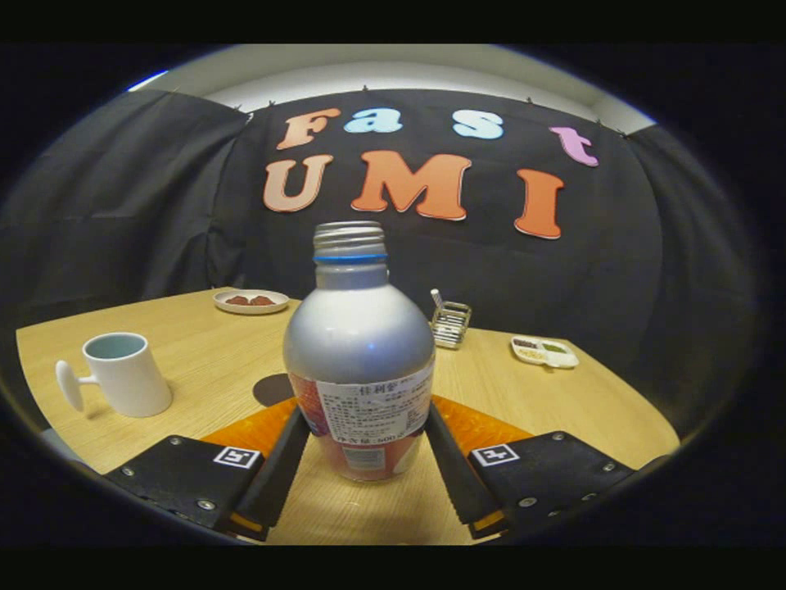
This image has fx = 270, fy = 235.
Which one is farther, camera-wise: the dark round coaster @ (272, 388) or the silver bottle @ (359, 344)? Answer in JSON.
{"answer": "dark round coaster"}
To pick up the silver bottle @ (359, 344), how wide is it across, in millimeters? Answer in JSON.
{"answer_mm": 61}
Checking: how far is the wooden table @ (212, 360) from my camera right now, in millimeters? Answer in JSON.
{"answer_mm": 369}
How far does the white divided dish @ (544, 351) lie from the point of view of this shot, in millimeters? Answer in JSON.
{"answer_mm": 491}
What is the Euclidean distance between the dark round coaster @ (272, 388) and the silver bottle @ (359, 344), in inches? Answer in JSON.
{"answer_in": 11.2}
